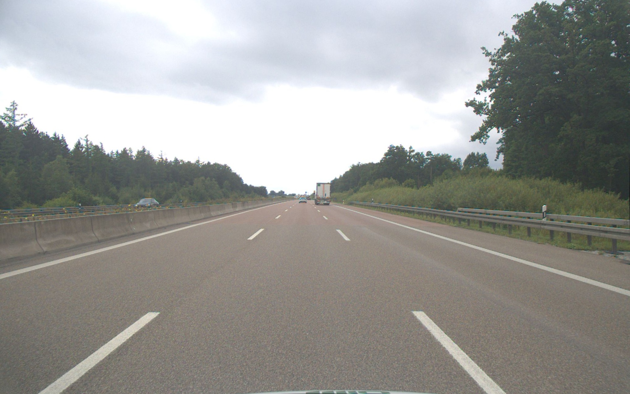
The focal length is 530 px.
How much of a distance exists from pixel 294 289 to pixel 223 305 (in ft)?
5.42

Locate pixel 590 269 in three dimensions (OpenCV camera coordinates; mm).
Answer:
(5965, 1589, 11700)

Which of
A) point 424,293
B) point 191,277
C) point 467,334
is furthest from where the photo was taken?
point 191,277

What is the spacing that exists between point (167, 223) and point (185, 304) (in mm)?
18593

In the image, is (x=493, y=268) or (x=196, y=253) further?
(x=196, y=253)

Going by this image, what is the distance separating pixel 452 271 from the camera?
11.2m

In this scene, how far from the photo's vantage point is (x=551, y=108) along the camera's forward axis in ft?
179

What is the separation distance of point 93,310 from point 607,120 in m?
50.4

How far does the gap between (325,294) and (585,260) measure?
8251 millimetres

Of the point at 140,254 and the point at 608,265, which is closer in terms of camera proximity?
the point at 608,265

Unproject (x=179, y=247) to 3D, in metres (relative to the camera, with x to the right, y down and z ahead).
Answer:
(-4.22, 1.52, 15.87)

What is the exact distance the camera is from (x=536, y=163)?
68.6m

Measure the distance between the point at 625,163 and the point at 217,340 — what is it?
6079 cm

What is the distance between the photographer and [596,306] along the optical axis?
25.0ft

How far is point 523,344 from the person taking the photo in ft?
18.5

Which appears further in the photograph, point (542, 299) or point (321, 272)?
point (321, 272)

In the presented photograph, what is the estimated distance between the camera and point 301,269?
11369 millimetres

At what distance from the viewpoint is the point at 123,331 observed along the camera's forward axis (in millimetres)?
6034

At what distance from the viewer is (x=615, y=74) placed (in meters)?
49.0

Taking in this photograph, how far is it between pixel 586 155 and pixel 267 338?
4898 centimetres

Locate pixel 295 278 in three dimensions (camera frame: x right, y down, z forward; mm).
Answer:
(-461, 1533, 10007)

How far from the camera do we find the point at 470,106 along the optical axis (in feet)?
240

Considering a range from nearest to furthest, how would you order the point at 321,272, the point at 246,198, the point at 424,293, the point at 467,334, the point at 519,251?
the point at 467,334 → the point at 424,293 → the point at 321,272 → the point at 519,251 → the point at 246,198
